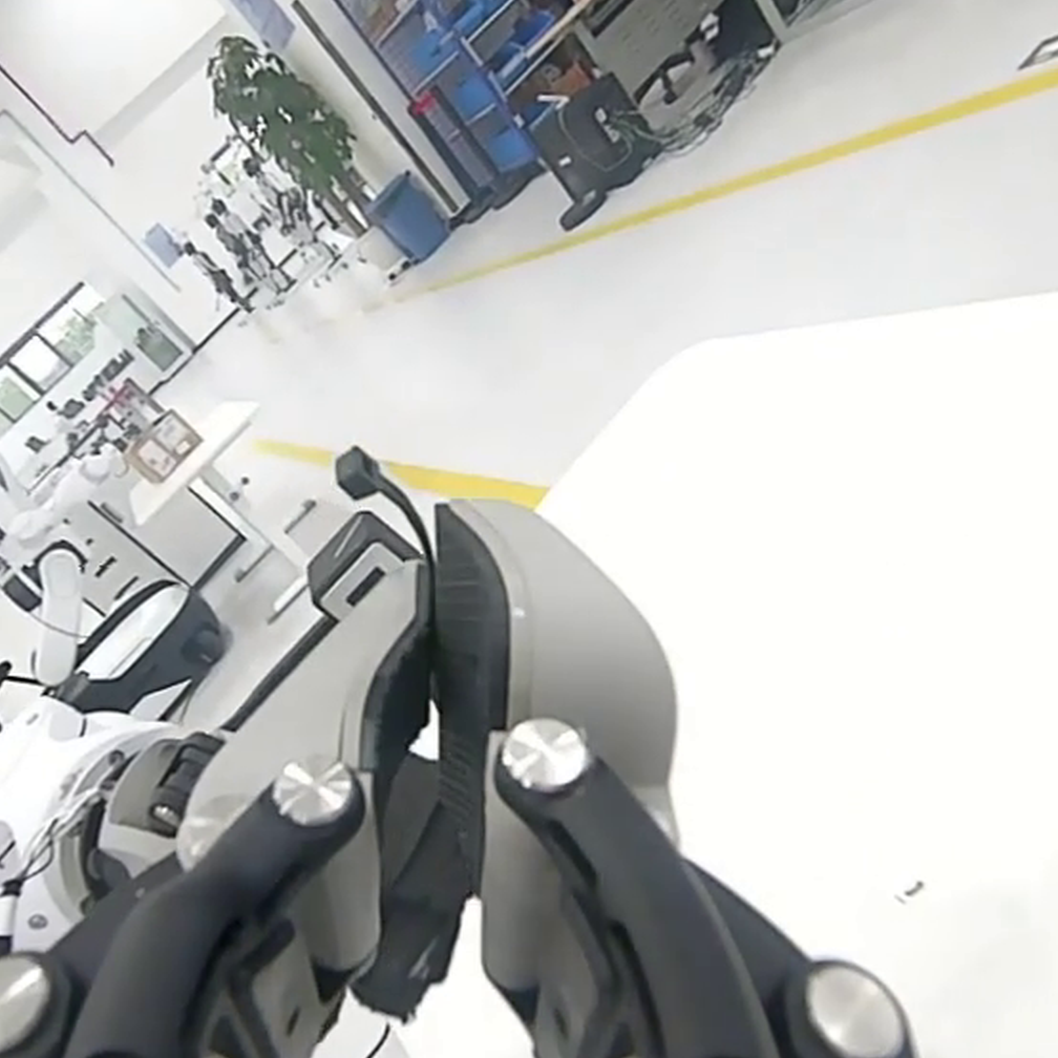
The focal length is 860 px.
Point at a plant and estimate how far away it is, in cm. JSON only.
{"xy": [283, 105], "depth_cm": 489.7}
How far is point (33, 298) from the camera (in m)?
6.339
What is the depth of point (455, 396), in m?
3.405
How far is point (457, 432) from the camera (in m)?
3.146
